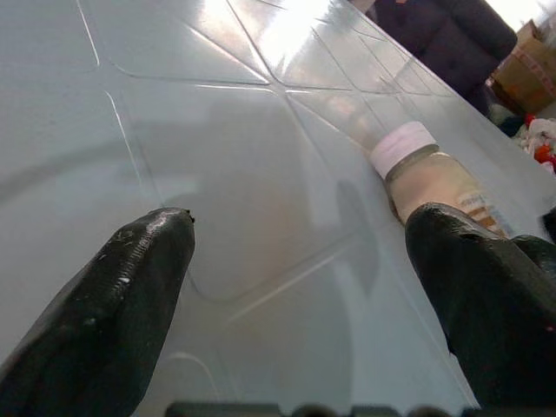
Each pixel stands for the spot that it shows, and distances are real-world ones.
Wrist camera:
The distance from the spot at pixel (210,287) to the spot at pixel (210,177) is 2.0 in.
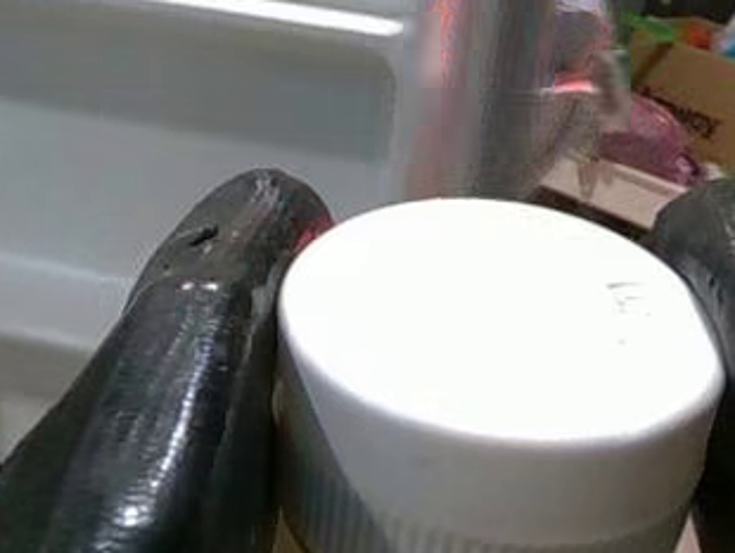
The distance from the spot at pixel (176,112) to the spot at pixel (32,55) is 3.6 in.
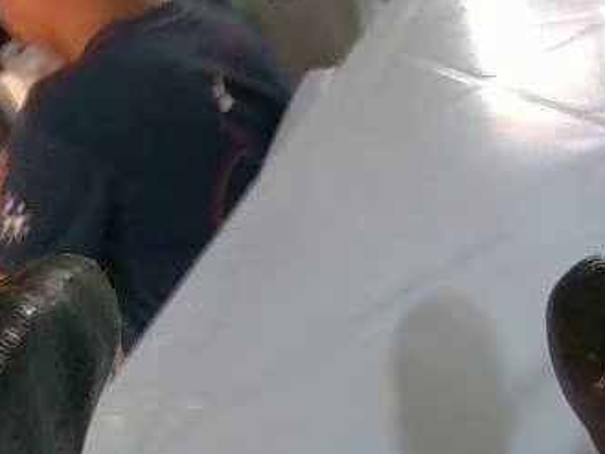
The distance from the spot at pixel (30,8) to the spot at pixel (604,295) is 29.1 in.
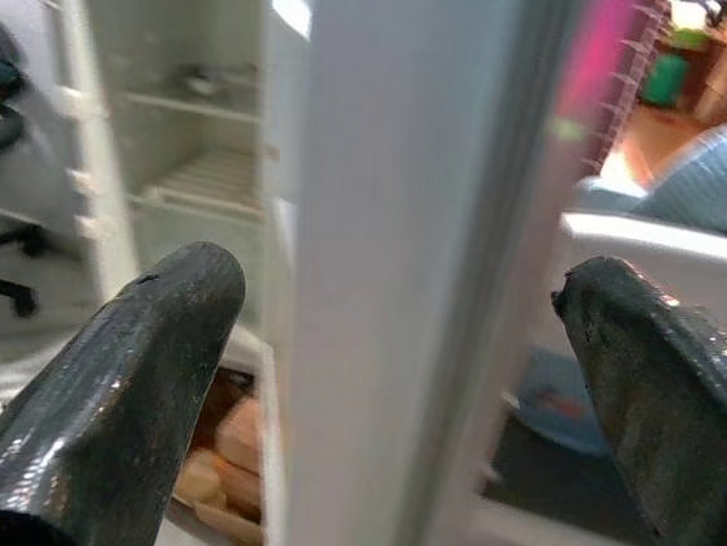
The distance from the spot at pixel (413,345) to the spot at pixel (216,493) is 31.3 in.
